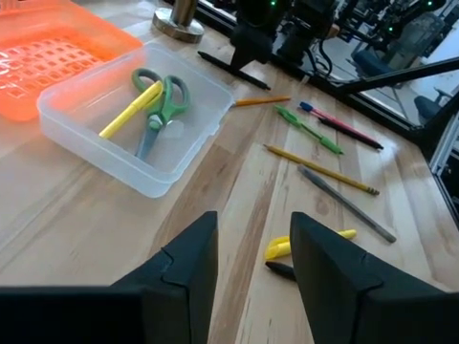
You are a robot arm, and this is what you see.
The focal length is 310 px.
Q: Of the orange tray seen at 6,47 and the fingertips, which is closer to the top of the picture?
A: the orange tray seen at 6,47
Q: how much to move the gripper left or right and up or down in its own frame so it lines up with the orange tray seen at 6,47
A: left by 0.255 m, up by 0.072 m
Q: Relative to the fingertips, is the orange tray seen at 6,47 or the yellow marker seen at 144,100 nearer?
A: yellow marker
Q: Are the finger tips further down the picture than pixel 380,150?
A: yes
